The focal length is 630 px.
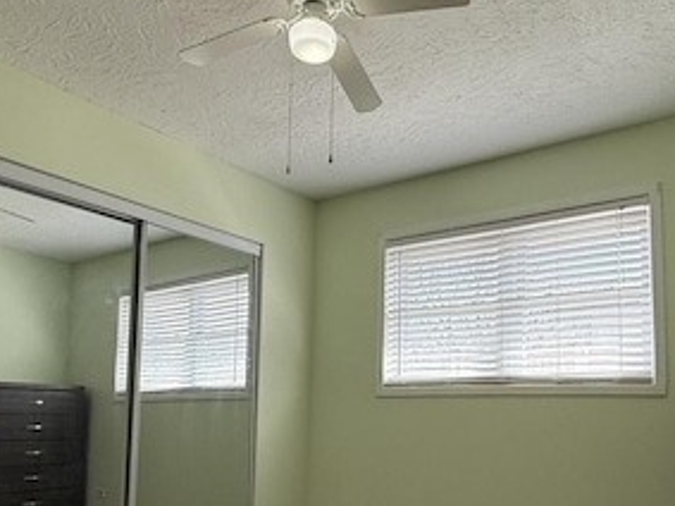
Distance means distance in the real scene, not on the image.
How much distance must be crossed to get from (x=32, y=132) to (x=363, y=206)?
81.7 inches

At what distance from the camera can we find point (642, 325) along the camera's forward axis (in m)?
3.10

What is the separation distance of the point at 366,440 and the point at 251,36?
8.46ft

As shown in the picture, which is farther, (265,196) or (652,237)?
(265,196)

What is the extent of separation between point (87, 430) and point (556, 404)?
2.54m

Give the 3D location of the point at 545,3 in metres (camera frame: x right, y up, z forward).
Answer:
(0.79, 0.90, 2.47)

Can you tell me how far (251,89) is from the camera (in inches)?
126

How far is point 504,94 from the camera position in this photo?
10.3 ft

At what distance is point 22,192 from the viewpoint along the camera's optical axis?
10.2 ft

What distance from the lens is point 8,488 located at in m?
3.14

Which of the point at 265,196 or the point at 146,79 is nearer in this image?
the point at 146,79

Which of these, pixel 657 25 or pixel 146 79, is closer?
pixel 657 25

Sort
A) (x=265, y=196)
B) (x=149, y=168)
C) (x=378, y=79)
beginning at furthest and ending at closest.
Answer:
(x=265, y=196), (x=149, y=168), (x=378, y=79)

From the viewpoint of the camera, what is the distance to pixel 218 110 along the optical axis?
11.2ft

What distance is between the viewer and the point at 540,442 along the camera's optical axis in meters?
3.26

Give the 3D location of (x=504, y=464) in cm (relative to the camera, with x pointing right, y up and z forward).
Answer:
(96, -122, 335)

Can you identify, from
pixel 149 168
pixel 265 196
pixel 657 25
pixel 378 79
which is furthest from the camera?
pixel 265 196

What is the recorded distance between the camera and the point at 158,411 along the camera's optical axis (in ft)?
11.3

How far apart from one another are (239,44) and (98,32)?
737 mm

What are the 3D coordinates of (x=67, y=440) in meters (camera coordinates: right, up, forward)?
(-1.41, -1.02, 3.32)

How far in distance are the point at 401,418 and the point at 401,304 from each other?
75 cm

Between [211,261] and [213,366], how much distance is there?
25.1 inches

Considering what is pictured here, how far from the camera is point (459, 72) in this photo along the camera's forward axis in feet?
9.73
